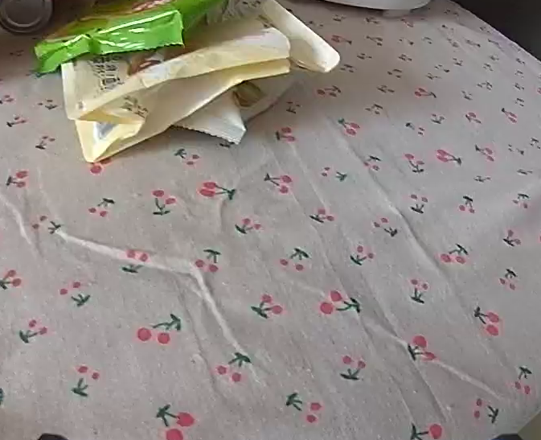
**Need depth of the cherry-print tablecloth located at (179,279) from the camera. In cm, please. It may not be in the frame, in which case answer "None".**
20.9

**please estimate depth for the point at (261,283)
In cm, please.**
21.3

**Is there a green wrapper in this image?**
yes

